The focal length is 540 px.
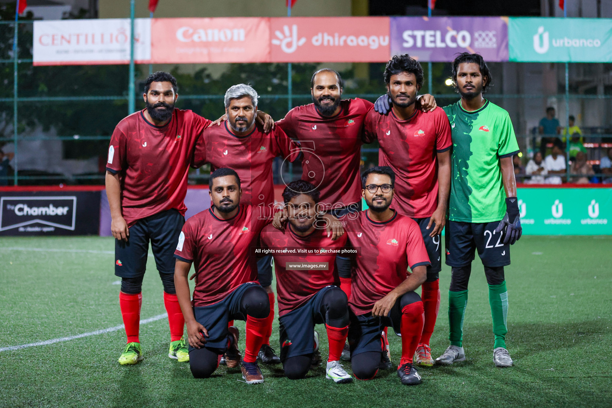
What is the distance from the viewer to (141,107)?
66.1 feet

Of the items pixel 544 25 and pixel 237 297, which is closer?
pixel 237 297

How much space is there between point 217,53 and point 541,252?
818 centimetres

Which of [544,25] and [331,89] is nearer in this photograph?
[331,89]

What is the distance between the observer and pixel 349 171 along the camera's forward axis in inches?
156

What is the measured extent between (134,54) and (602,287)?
10.9m

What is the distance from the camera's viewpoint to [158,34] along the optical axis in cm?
1260

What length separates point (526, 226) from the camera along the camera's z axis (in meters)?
11.0

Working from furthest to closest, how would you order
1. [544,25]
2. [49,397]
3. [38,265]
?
[544,25] > [38,265] > [49,397]

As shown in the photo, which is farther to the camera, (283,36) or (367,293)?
(283,36)

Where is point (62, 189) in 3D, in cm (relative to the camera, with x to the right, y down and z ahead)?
(-506, -30, 1123)

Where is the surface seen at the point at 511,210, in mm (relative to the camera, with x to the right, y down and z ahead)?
(1395, 45, 3668)

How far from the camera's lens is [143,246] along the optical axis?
3.95 metres

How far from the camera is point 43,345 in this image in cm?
409

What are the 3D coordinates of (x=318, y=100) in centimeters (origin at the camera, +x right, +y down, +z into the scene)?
(9, -73, 381)

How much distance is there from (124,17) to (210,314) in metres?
20.8

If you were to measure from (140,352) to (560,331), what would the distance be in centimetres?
327

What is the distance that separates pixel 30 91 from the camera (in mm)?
19094

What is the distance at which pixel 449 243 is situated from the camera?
12.7 ft

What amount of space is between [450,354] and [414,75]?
6.29 ft

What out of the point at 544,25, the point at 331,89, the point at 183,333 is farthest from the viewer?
the point at 544,25

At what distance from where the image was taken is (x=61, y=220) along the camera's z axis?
1124 centimetres

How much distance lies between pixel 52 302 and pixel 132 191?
7.81ft
